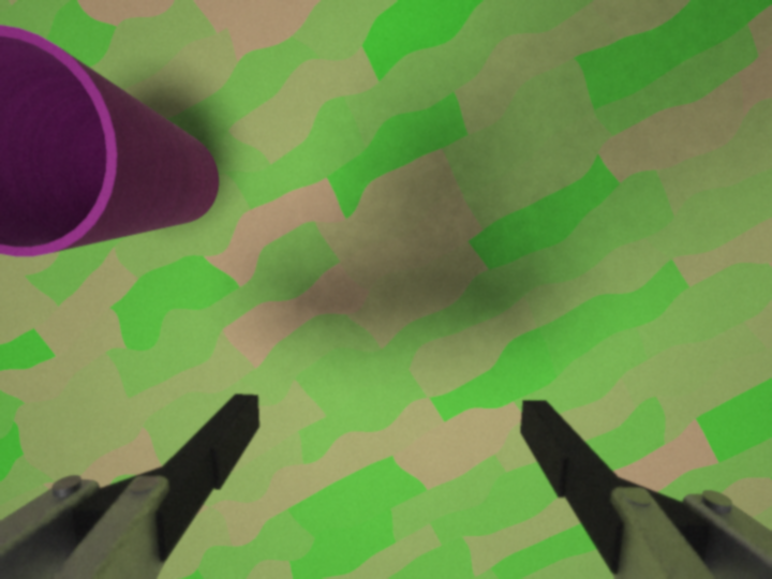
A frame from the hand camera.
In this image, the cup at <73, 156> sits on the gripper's left.
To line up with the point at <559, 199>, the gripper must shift right.
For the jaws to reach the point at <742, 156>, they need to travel 17 centimeters to the right, 9 centimeters up and 9 centimeters forward.
